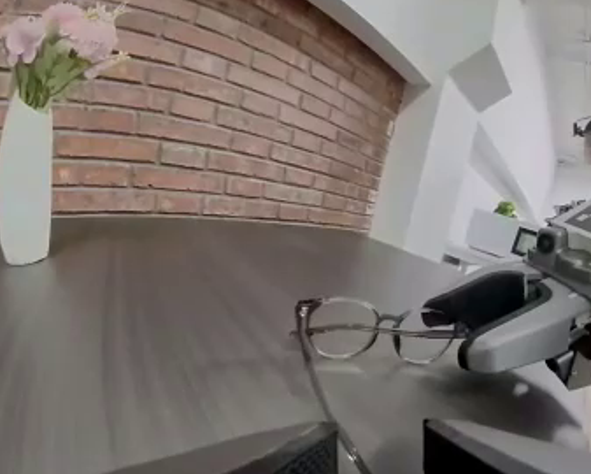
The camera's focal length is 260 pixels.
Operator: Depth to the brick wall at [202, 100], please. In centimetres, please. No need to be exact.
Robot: Roughly 70 cm from the viewpoint.
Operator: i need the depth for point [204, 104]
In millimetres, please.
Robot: It's 700 mm away.
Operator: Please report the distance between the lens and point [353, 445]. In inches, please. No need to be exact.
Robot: Somewhere near 4 in.
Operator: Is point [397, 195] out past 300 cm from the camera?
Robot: No.
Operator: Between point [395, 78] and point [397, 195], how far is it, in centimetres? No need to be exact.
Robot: Around 52 cm.
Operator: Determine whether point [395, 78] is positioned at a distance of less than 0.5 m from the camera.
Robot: No.
